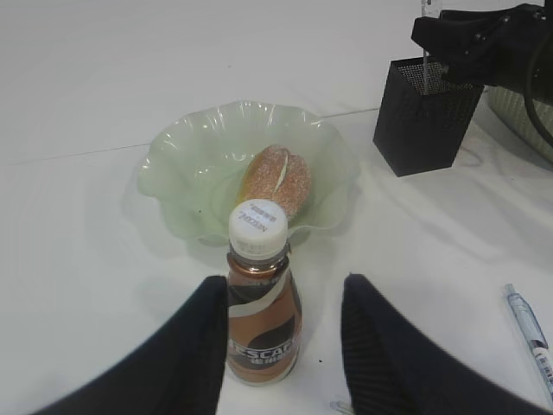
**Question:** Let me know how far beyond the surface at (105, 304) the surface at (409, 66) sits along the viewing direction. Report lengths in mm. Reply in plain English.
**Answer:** 98mm.

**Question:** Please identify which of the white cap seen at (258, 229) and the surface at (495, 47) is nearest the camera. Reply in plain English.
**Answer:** That would be the white cap seen at (258, 229).

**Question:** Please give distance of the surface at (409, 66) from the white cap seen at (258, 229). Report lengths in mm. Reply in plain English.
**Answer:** Straight line: 336mm.

